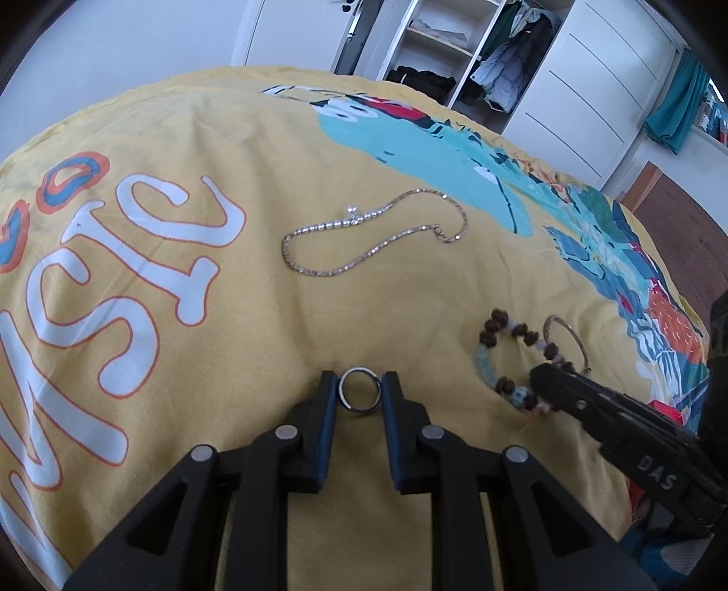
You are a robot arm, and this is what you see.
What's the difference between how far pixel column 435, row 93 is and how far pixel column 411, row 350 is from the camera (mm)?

about 956 mm

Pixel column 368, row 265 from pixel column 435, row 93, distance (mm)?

about 1471 mm

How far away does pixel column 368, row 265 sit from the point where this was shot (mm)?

about 165 mm

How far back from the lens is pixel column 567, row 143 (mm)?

about 982 mm

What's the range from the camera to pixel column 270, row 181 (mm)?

about 181 mm

